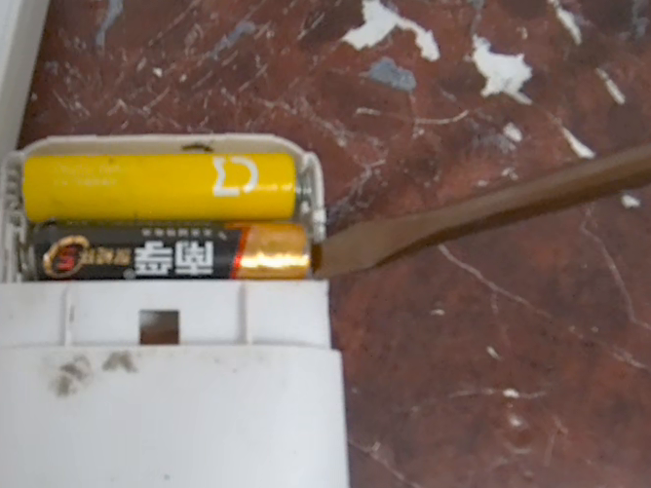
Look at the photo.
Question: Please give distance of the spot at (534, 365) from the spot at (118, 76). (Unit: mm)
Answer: ~87 mm

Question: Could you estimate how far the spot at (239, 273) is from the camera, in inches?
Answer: Roughly 3.8 in from the viewpoint.

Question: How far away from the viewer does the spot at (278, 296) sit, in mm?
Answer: Looks like 96 mm.

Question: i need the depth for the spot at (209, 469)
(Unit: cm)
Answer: Looks like 8.4 cm.

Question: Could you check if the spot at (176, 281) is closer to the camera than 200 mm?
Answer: yes

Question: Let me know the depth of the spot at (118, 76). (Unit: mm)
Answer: I'd estimate 121 mm.

